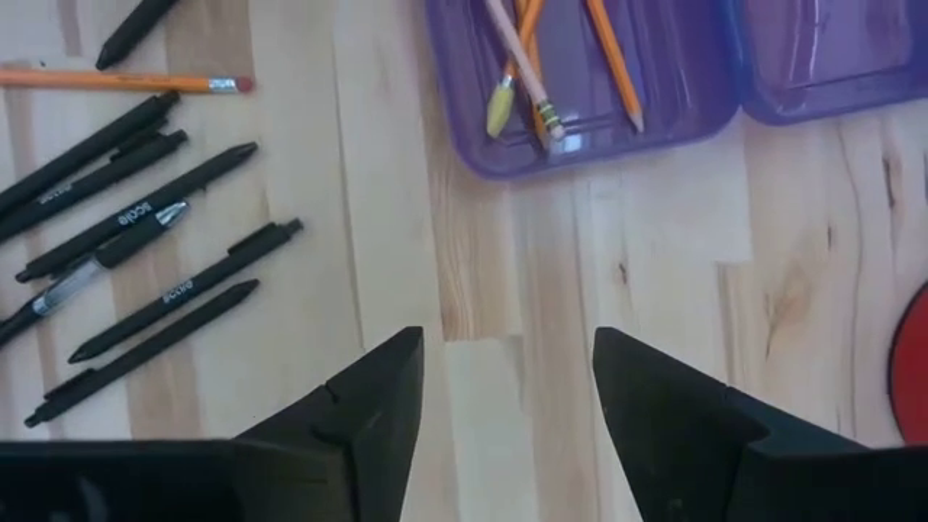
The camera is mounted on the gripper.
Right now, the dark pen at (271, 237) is 18.3 centimeters from the gripper tips.
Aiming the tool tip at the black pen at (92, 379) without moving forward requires 21.2 centimeters left and 9.1 centimeters down.
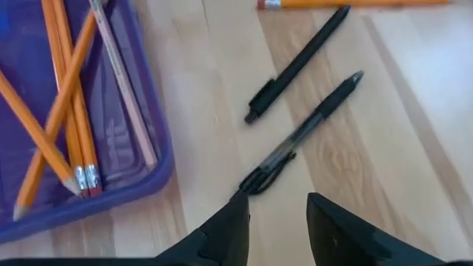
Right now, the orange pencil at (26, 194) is 14.7 centimeters from the gripper tips.
